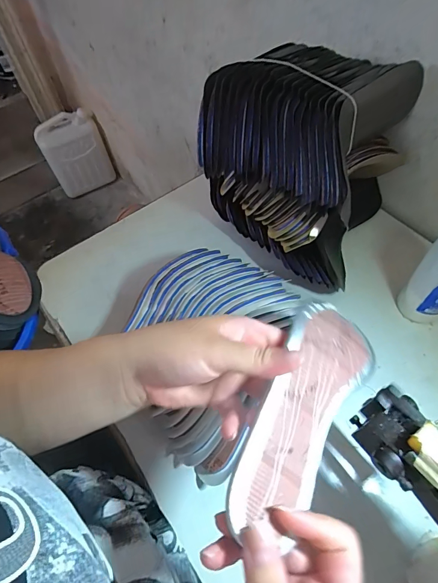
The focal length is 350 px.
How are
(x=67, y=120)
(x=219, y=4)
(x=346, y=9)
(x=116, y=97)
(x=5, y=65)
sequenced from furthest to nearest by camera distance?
(x=5, y=65), (x=67, y=120), (x=116, y=97), (x=219, y=4), (x=346, y=9)

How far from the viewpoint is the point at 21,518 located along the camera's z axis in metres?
0.187

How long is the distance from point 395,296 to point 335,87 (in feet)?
0.906

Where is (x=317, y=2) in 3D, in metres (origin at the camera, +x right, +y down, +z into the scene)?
(0.129, -0.377, 0.461)

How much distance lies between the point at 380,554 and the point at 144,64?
109.9 cm

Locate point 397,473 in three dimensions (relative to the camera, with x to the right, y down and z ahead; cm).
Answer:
(12.2, 12.5, 24.3)

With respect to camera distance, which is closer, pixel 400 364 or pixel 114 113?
pixel 400 364

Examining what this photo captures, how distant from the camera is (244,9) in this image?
58.3 centimetres

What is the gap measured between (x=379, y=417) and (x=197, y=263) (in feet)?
0.898

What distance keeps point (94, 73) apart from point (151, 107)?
1.499 feet

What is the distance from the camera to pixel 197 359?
0.755 feet

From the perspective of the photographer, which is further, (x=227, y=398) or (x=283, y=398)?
(x=227, y=398)

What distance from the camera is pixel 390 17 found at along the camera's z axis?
399mm

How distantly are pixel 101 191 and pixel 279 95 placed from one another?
5.203ft

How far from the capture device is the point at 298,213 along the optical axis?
1.387ft

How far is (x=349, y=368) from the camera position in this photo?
0.876 ft

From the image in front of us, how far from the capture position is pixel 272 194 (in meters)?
0.425

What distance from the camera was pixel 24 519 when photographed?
0.188m

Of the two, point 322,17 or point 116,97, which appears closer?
point 322,17

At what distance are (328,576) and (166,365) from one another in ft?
0.485

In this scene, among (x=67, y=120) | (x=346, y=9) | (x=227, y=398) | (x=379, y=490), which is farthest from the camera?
(x=67, y=120)

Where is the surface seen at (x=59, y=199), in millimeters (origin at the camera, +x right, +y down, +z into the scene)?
(-802, -465, 1782)

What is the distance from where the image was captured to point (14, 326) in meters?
0.511
